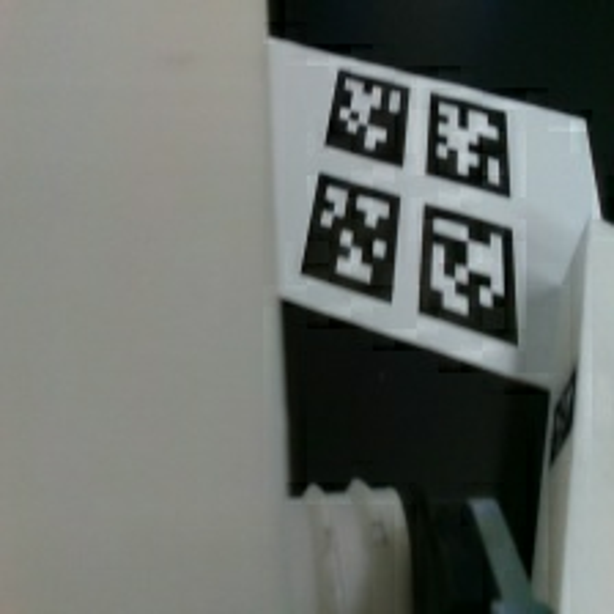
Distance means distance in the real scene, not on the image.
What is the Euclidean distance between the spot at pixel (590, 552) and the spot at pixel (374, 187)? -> 5.8 inches.
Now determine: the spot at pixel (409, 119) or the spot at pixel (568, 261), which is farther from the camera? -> The spot at pixel (409, 119).
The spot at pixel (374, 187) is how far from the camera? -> 9.9 inches.
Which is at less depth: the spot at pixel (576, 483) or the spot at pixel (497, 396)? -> The spot at pixel (576, 483).
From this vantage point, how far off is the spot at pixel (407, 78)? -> 11.5 inches.
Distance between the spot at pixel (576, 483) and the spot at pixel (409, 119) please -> 6.4 inches.
